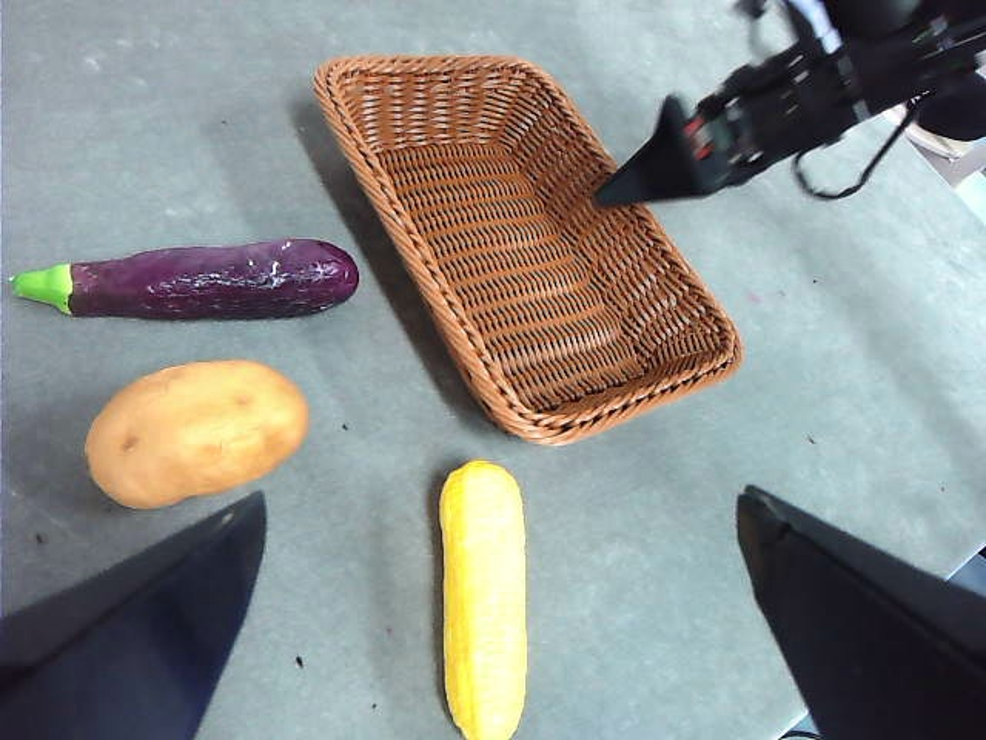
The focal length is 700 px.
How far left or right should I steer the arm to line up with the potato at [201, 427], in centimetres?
left 13.1 centimetres
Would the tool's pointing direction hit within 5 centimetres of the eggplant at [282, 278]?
no
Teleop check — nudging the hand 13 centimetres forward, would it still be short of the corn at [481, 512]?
yes
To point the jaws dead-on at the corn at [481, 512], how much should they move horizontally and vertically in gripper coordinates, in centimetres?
left 1.2 centimetres; down 11.6 centimetres
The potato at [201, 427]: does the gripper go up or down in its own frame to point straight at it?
down
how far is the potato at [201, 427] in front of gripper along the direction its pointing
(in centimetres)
16.1 centimetres
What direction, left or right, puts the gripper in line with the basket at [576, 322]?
right
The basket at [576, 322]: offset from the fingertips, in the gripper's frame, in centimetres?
right 5.1 centimetres; down 6.9 centimetres; forward 35.9 centimetres
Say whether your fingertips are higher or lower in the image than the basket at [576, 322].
lower
